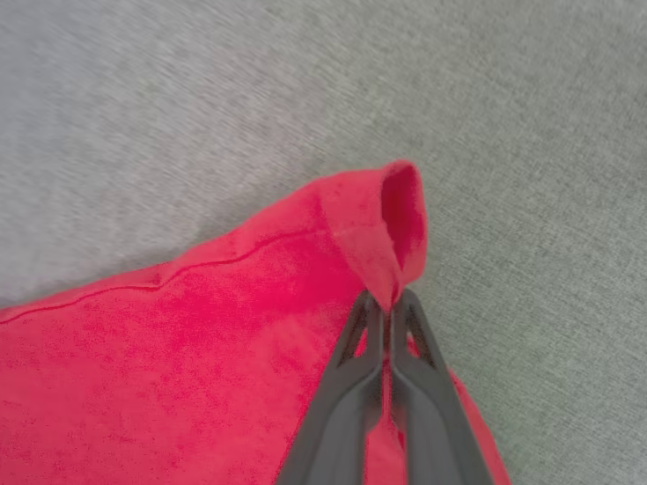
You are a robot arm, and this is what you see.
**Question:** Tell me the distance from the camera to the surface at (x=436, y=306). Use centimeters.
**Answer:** approximately 15.7 centimeters

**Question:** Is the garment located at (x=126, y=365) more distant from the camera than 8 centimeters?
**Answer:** yes

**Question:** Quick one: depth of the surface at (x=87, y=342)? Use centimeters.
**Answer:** approximately 17.4 centimeters

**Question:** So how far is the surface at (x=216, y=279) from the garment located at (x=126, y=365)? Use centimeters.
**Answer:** approximately 5.2 centimeters

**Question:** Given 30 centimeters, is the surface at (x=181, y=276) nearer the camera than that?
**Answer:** yes

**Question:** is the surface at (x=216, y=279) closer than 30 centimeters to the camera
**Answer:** yes

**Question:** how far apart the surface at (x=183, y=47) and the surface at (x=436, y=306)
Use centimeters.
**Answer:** approximately 13.0 centimeters

